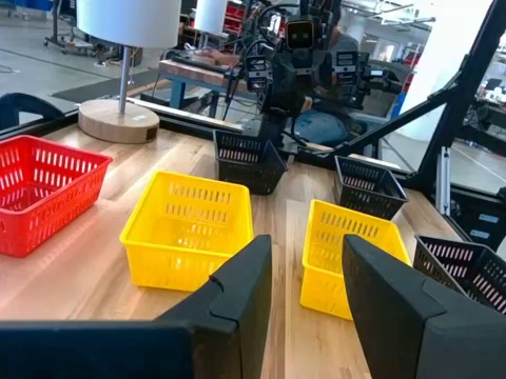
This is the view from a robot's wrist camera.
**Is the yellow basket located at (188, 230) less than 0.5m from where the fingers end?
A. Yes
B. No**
A

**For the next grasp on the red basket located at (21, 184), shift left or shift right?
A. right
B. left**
B

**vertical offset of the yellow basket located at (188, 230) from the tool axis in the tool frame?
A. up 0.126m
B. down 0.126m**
B

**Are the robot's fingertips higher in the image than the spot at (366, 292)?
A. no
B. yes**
B

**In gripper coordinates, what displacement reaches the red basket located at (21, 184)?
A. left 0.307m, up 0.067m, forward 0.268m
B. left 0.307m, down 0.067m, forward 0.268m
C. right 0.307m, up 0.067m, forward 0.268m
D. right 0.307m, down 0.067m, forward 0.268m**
B

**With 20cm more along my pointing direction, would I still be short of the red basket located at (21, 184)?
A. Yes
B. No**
A

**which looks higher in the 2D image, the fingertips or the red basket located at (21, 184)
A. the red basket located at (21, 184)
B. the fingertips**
A

